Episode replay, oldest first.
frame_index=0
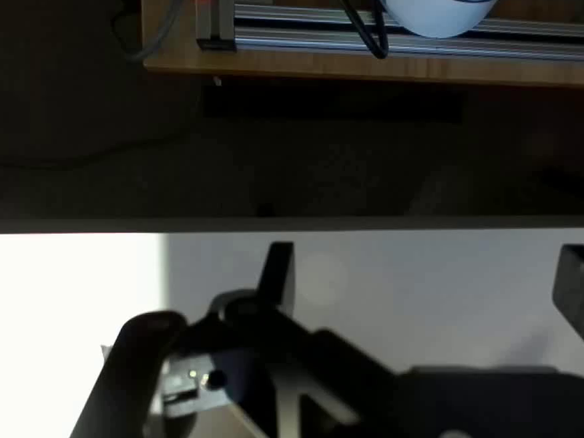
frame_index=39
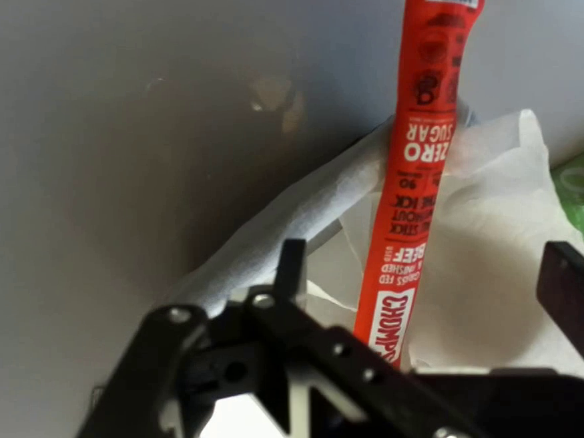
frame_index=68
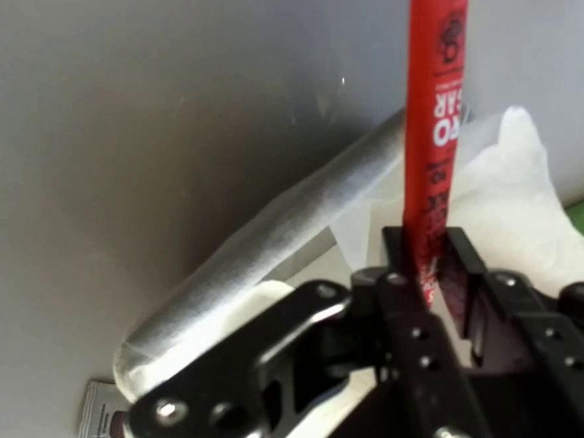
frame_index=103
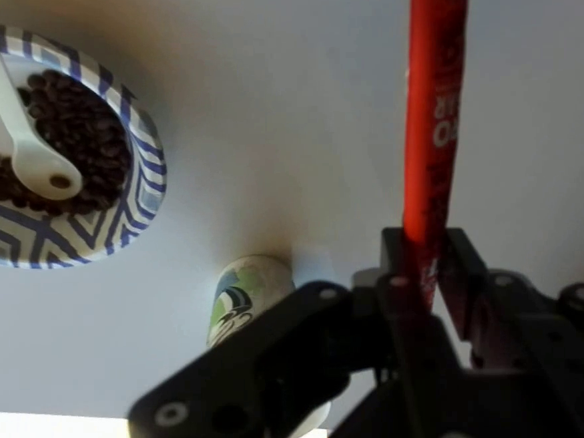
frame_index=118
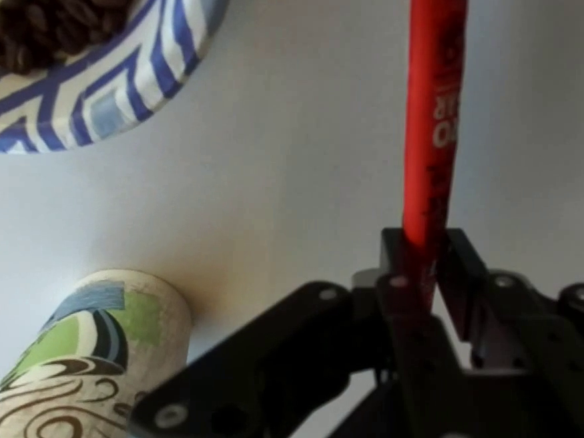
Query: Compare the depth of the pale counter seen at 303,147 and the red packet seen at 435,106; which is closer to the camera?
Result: the red packet
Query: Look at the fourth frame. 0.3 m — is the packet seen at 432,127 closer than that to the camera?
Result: yes
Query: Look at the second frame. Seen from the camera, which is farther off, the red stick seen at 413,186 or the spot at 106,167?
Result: the spot at 106,167
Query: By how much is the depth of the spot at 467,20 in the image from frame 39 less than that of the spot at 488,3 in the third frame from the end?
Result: 0.10 m
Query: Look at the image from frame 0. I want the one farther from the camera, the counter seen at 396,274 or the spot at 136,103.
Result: the spot at 136,103
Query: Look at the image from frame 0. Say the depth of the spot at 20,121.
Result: 1.29 m
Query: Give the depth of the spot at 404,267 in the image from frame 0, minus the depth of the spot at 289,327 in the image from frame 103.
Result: 0.37 m
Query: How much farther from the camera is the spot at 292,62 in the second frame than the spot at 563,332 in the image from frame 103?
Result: 0.18 m
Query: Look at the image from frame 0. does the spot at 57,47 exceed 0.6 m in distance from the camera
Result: yes
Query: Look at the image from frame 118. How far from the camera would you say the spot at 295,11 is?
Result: 0.17 m
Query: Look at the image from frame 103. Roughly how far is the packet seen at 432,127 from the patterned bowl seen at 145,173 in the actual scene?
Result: 0.19 m
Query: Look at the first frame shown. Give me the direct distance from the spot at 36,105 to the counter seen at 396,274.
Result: 1.15 m
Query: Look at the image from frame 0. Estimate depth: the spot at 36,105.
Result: 1.28 m
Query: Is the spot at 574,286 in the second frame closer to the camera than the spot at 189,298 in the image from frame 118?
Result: yes
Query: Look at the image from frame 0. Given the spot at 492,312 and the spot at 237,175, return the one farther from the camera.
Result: the spot at 237,175
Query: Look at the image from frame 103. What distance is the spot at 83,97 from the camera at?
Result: 0.27 m
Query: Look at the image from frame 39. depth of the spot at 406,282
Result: 0.21 m
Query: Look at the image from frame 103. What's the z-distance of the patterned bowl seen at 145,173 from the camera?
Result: 0.28 m
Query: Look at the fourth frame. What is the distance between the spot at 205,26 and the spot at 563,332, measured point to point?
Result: 0.24 m
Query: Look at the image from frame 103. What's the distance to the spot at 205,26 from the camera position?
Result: 0.27 m
